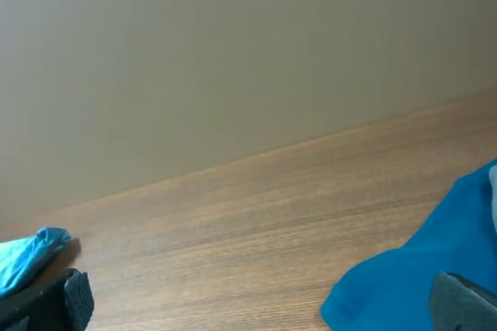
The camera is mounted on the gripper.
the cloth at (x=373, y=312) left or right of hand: Right.
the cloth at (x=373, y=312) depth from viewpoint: 11.1 inches.
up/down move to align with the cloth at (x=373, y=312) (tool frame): 6.2 inches down.
